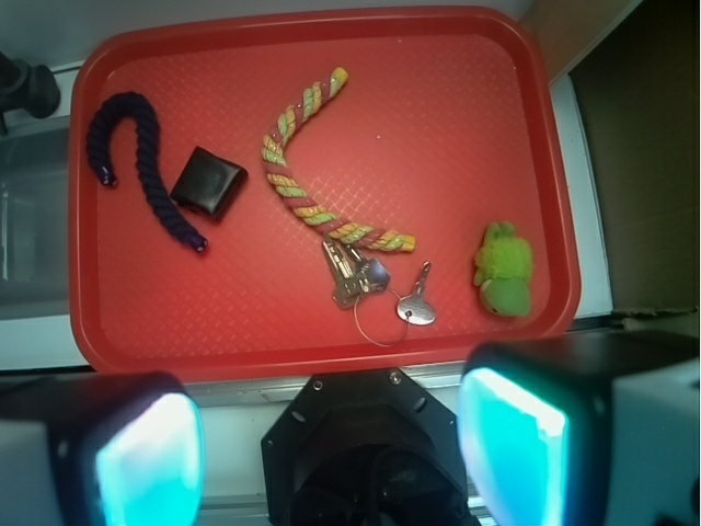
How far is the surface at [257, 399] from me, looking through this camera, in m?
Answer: 0.315 metres
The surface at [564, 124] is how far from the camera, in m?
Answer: 0.334 metres
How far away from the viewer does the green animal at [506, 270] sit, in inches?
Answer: 11.7 inches
